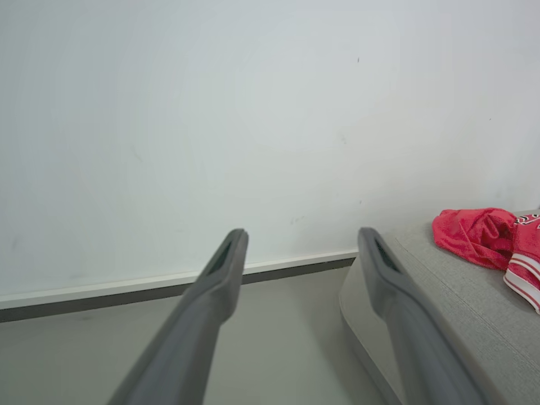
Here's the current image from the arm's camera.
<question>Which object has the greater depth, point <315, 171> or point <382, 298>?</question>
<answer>point <315, 171></answer>
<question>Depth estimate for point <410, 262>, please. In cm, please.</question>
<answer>45</answer>
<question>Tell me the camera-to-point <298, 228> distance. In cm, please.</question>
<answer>73</answer>
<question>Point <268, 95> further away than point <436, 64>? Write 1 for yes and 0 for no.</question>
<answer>0</answer>
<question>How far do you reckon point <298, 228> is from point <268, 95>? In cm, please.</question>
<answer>35</answer>
